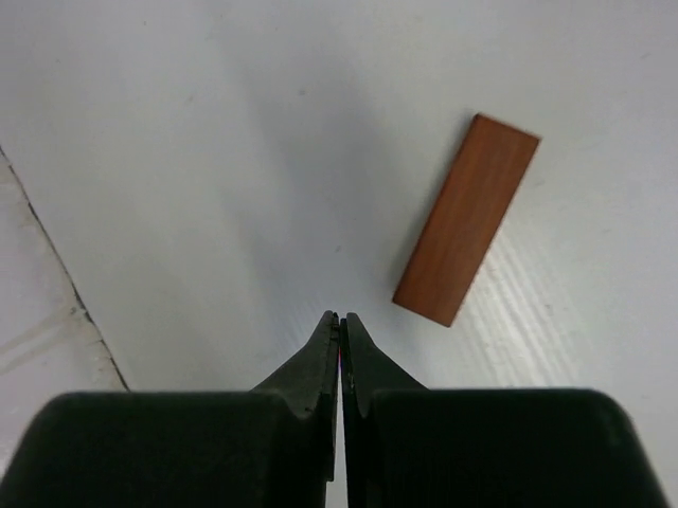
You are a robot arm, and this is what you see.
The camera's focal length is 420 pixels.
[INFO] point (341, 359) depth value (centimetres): 10.4
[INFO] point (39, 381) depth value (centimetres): 22.6
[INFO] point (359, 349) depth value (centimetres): 10.6
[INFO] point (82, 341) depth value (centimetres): 22.1
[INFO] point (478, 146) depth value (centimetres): 18.0
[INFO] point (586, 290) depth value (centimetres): 18.4
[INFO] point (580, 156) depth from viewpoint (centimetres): 17.8
